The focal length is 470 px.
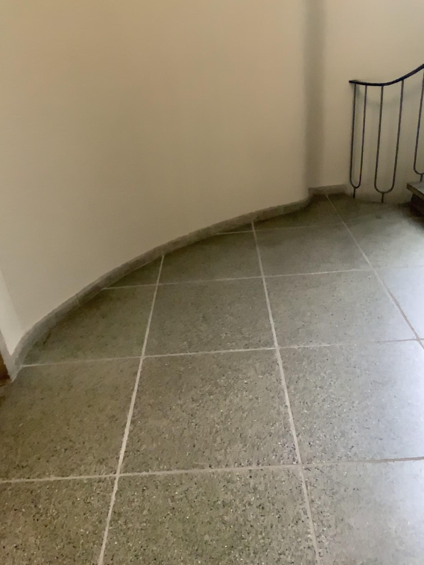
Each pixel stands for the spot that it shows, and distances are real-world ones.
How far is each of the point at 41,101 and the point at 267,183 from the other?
1.86 m

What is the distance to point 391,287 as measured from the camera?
2.72 metres

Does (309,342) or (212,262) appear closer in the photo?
(309,342)

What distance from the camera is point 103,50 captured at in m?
2.62

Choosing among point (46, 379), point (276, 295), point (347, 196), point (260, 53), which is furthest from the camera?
point (347, 196)

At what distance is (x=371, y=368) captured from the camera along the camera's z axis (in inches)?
83.8

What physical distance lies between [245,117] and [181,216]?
846 millimetres

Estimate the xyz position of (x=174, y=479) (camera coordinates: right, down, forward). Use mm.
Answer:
(-132, 732, 1706)

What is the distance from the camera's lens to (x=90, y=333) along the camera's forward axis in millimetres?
2586

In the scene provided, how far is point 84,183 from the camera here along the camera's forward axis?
274cm

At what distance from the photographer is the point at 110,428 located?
195cm

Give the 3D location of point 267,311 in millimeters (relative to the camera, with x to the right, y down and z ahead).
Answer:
(312, 194, 2623)

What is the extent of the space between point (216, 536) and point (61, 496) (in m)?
0.58

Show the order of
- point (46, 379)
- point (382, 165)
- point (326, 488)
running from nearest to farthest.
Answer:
point (326, 488)
point (46, 379)
point (382, 165)

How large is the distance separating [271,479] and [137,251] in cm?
193

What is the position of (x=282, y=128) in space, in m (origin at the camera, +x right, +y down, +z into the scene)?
(0.54, -1.11, 3.53)

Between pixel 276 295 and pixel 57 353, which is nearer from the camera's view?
pixel 57 353

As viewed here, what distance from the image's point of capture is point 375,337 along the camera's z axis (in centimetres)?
233

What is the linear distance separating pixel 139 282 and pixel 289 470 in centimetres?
168

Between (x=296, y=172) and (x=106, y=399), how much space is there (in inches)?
96.1

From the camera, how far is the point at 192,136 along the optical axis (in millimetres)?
3240

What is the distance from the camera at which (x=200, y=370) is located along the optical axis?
2.23 m

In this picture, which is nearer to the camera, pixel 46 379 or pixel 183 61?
pixel 46 379
